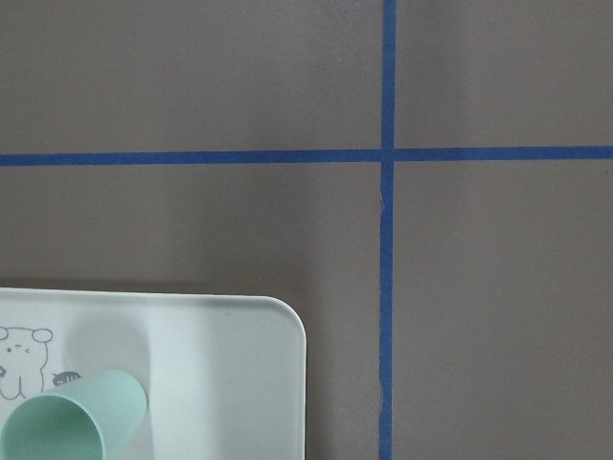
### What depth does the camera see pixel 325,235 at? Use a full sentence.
Pixel 325,235 is at a depth of 355mm.

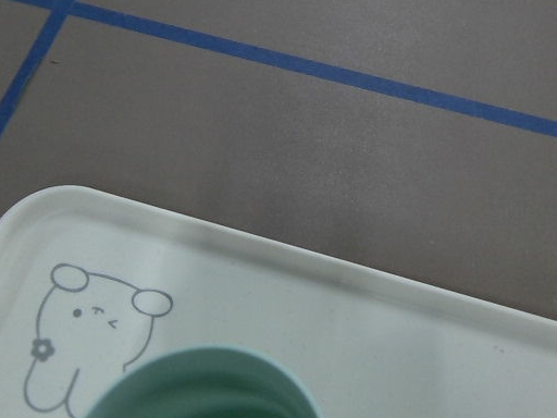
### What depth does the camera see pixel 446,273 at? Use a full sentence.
Pixel 446,273 is at a depth of 252mm.

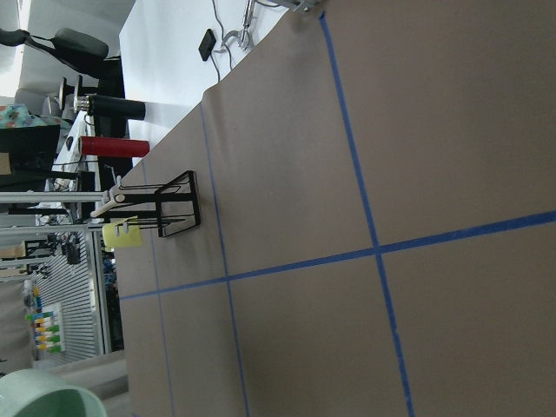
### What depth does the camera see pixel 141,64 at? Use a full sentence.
Pixel 141,64 is at a depth of 1492mm.

